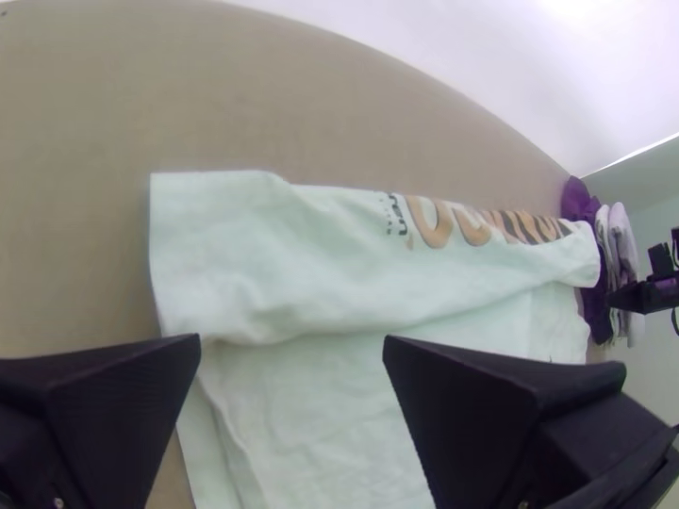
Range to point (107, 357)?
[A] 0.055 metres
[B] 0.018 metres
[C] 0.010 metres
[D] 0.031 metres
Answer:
A
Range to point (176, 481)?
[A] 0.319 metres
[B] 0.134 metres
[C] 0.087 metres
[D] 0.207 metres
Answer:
B
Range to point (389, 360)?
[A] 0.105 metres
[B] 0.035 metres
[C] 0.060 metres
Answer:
A
